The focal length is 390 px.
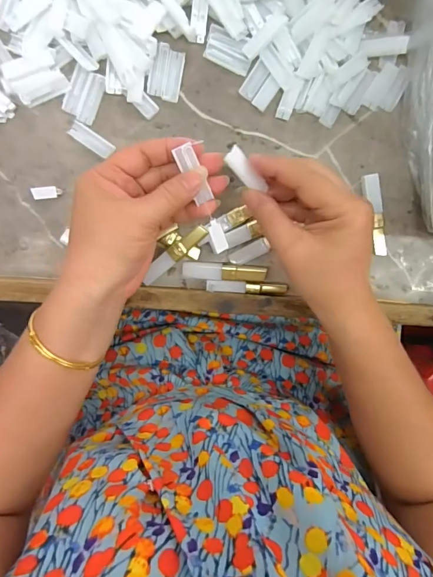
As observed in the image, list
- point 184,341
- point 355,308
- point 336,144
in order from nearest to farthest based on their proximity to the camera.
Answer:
point 355,308, point 336,144, point 184,341

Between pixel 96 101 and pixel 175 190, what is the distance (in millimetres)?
153

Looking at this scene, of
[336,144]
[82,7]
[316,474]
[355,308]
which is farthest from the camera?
[336,144]

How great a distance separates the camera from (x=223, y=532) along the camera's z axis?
8.32 inches

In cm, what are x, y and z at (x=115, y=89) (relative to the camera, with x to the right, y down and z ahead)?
(-8.8, -17.4, 34.4)

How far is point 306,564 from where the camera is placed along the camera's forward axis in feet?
0.673

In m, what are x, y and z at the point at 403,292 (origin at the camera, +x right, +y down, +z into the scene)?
(0.184, 0.004, 0.387)

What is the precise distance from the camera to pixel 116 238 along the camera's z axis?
24.6cm

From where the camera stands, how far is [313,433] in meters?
0.345

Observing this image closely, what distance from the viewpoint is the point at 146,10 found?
0.321m

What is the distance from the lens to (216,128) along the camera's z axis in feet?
1.170

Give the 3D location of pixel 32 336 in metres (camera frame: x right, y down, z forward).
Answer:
(-0.123, 0.032, 0.264)

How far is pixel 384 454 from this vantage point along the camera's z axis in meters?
0.323

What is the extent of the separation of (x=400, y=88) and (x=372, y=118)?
33 millimetres

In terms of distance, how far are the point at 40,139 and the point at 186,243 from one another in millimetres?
158

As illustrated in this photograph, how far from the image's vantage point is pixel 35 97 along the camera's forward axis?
339 mm

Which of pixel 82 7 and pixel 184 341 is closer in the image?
pixel 82 7

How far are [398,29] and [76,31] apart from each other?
280mm

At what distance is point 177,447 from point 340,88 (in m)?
0.331

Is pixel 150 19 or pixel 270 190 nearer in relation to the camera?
pixel 270 190

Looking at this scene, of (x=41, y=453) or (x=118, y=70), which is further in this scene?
(x=118, y=70)

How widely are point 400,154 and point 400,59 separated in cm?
8.4

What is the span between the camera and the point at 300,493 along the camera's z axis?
0.227 meters
